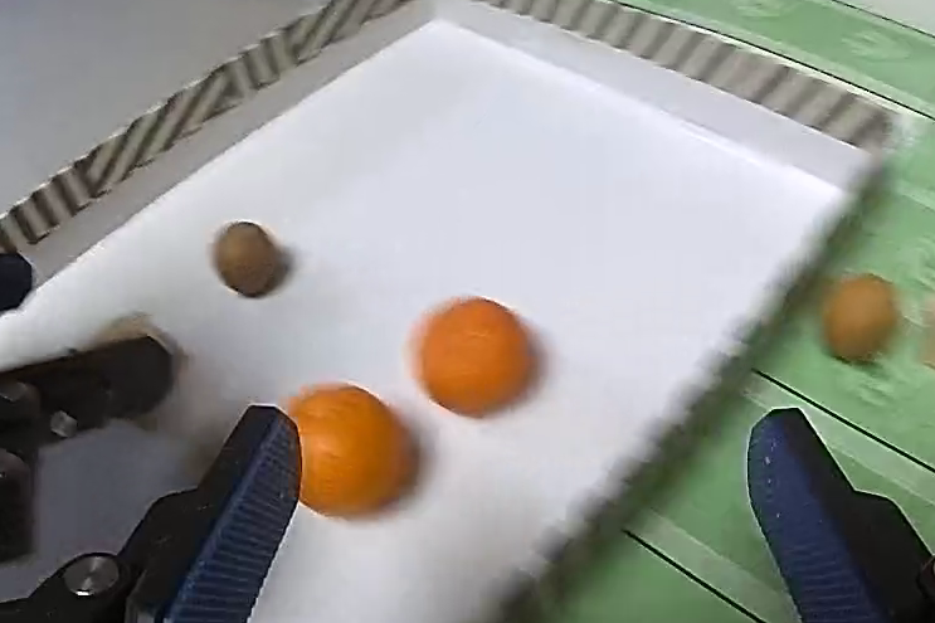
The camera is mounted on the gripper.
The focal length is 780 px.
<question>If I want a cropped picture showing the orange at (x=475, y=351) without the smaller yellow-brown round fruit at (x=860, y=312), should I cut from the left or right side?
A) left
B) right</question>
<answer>B</answer>
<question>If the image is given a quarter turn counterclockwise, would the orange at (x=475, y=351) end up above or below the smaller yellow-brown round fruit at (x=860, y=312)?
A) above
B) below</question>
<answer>B</answer>
